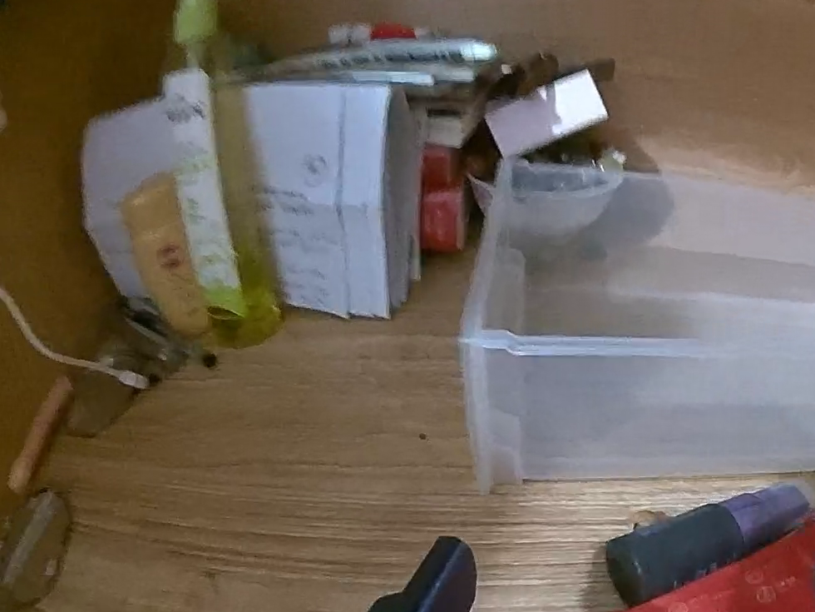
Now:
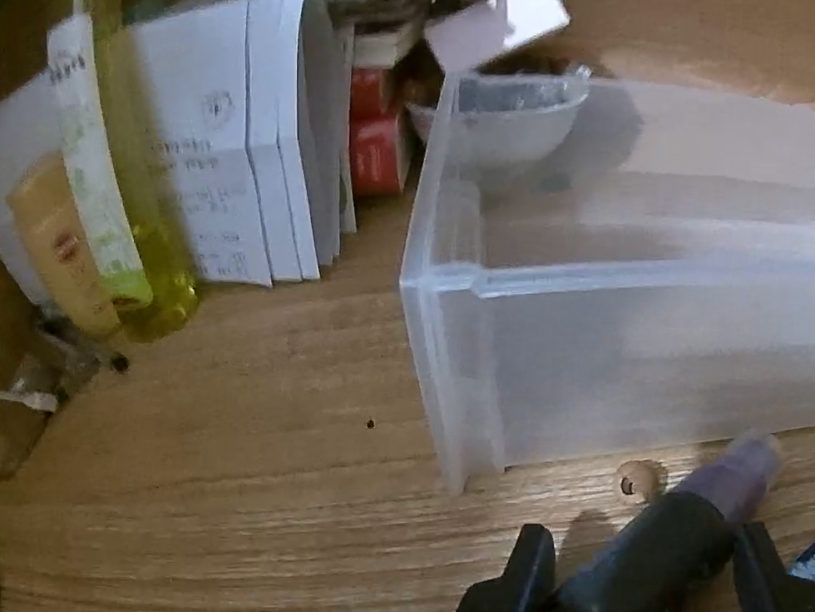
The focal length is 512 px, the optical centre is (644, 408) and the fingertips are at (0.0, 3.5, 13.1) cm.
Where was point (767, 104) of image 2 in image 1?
[783, 194]
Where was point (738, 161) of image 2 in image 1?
[752, 243]
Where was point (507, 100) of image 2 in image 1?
[552, 183]
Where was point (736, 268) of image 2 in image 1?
[735, 346]
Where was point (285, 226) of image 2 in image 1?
[364, 273]
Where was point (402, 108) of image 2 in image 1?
[465, 180]
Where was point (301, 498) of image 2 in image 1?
[363, 484]
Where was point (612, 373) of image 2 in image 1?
[615, 419]
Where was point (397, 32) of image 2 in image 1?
[463, 117]
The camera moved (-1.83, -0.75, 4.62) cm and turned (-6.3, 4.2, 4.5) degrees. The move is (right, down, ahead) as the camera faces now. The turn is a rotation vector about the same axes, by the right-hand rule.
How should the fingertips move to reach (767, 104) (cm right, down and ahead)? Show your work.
In image 1: (783, 194)
Lens distortion: too large to triangulate
Estimated depth ≈ 22.6 cm
Right of the camera ≈ 6.3 cm
Down from the camera ≈ -15.7 cm
Offset = (right, down, depth) - fingertips = (6.3, -15.7, 22.6) - (0.0, 3.5, 13.1) = (6.3, -19.2, 9.5) cm
Between the fingers? no
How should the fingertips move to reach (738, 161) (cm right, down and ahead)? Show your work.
In image 1: (752, 243)
Lens distortion: too large to triangulate
Estimated depth ≈ 25.1 cm
Right of the camera ≈ 5.1 cm
Down from the camera ≈ -13.4 cm
Offset = (right, down, depth) - fingertips = (5.1, -13.4, 25.1) - (0.0, 3.5, 13.1) = (5.1, -16.9, 12.0) cm
Between the fingers? no
